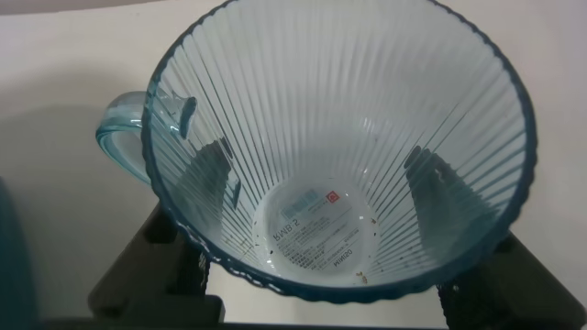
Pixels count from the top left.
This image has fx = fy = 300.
- How far is the spot at pixel (66, 152) from me, looking through this camera?
A) 11cm
B) 19cm
- B
- How much more distant than the spot at pixel (83, 262) is the spot at pixel (149, 26)?
A) 6cm
B) 3cm
- A
- Could you estimate how far the spot at pixel (529, 83) is from the camera?
A) 12cm
B) 22cm
C) 7cm
- B
- Which of the spot at pixel (61, 67) and the spot at pixel (567, 238) is at the front, depth-wise?
A) the spot at pixel (567, 238)
B) the spot at pixel (61, 67)
- A
- What is the distance between the camera and the spot at pixel (121, 192)?
A) 9cm
B) 18cm
- B
